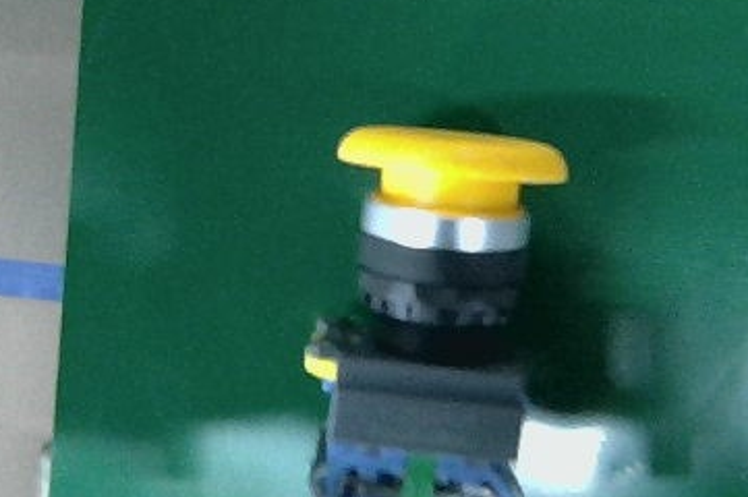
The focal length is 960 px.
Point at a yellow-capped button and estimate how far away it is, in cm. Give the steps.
Location: (463, 172)
Opposite edges: (448, 211), (455, 131)
Span in pixels = sqrt((455 - 448)^2 + (211 - 131)^2) = 80 px
Actual span: about 1.4 cm
Distance from the camera = focal length * actual span / span in pixels = 960 * 1.4 / 80 = 16.8 cm
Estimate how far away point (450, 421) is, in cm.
15.7
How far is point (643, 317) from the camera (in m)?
0.184
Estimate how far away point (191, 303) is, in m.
0.184
